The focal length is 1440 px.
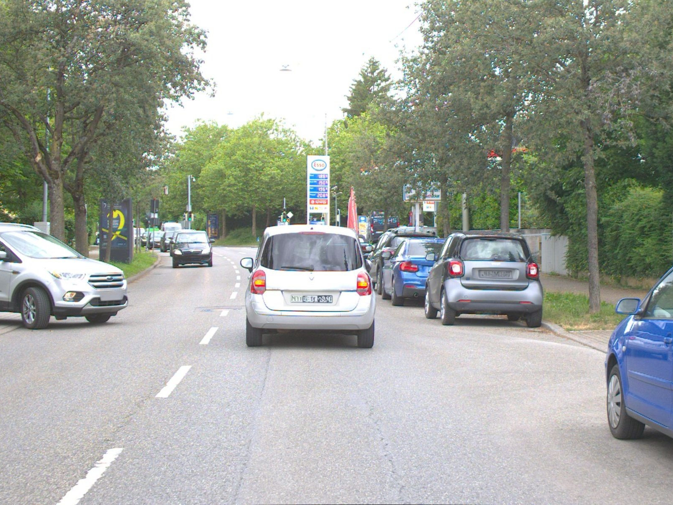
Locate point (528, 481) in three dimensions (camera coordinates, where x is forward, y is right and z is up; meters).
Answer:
(8.77, 1.17, -1.38)

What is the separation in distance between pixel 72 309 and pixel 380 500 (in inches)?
619

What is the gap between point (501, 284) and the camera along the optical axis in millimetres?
23252

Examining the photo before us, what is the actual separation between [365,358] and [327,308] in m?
0.93

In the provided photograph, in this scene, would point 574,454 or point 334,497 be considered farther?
point 574,454

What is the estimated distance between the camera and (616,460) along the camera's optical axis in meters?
9.72

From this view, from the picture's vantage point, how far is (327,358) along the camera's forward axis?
1661 cm

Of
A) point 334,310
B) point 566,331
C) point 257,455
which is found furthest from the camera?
point 566,331

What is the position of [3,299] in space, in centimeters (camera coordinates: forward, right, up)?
(2377, -547, -76)

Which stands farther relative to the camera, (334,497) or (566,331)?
(566,331)

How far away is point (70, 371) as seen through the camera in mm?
15783

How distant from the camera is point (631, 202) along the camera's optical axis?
3459cm

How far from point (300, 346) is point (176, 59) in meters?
22.6

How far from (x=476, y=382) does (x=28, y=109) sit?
28468 mm

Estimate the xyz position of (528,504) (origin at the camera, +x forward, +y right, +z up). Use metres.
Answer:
(8.02, 1.07, -1.39)

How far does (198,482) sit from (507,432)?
3012mm

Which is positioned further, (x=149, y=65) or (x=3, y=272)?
(x=149, y=65)

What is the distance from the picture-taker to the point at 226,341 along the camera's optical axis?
63.4 ft

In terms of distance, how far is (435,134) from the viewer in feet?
136

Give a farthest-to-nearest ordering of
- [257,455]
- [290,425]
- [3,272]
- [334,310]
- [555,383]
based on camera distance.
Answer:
[3,272]
[334,310]
[555,383]
[290,425]
[257,455]

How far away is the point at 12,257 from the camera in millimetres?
23692

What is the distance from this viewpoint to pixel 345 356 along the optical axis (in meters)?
17.1

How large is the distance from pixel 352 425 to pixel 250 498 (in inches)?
122
